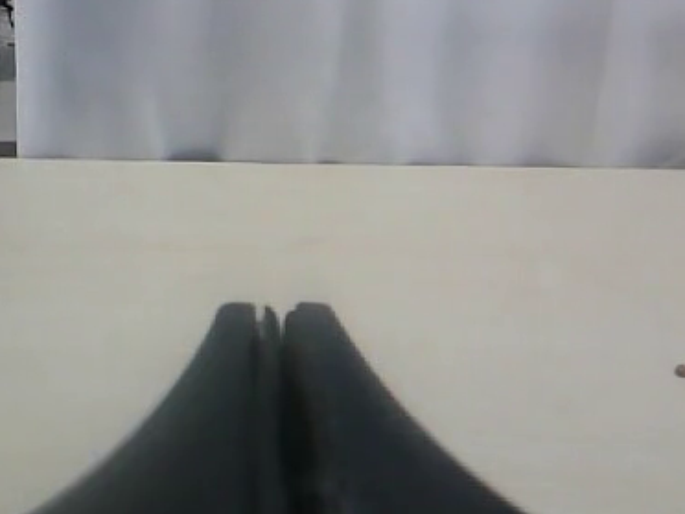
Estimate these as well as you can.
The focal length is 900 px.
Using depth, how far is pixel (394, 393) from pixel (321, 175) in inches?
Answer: 10.1 in
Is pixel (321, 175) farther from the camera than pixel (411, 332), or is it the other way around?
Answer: pixel (321, 175)
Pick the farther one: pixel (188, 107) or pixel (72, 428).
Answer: pixel (188, 107)
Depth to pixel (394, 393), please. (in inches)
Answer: 18.6 in
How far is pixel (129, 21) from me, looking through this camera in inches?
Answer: 25.1 in
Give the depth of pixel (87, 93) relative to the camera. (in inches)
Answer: 26.3 in
